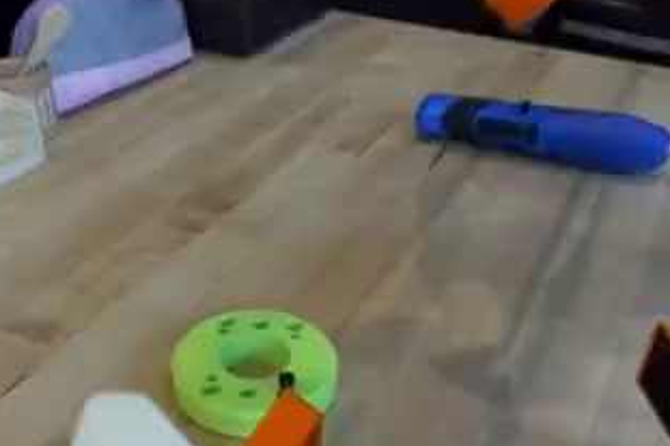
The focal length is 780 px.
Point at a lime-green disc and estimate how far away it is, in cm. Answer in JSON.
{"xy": [244, 345], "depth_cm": 44.2}
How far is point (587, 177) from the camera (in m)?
0.654
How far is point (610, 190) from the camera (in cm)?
63.3
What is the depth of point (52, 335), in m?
0.472
